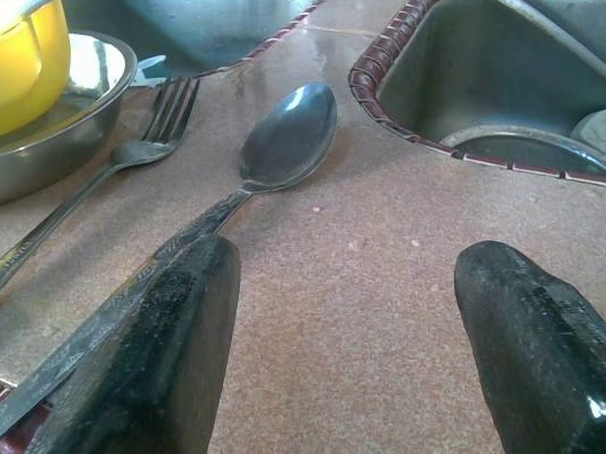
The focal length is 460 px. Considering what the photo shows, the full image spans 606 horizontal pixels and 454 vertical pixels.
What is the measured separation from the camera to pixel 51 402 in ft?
0.379

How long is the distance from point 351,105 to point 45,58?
0.135 m

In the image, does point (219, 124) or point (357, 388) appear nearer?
point (357, 388)

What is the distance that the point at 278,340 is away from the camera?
0.126 m

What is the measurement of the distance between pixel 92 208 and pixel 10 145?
34mm

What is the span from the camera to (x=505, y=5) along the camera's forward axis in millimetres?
417

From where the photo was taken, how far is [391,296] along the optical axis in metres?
0.136

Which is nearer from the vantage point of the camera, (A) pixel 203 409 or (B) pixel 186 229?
(A) pixel 203 409

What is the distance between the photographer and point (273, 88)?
250mm

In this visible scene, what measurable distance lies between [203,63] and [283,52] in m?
0.337

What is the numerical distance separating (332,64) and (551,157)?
0.233 meters

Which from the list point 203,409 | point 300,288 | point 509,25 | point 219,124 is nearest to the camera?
point 203,409

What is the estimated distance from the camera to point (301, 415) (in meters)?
0.110

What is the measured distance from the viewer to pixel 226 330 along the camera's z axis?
9.3 centimetres

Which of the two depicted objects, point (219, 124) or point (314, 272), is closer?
point (314, 272)

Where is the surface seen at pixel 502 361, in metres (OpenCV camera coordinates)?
(0.035, 0.023, 0.078)

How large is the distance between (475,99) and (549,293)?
0.452m

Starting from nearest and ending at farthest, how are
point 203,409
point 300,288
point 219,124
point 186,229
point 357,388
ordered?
point 203,409, point 357,388, point 300,288, point 186,229, point 219,124

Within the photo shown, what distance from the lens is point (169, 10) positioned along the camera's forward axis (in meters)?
0.566

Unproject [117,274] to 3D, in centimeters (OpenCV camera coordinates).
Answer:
(-6.0, 1.5, 14.8)

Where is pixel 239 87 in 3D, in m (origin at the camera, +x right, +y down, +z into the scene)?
(-0.035, -0.078, 0.253)

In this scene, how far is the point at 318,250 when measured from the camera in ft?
0.499

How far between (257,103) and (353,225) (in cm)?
10.7
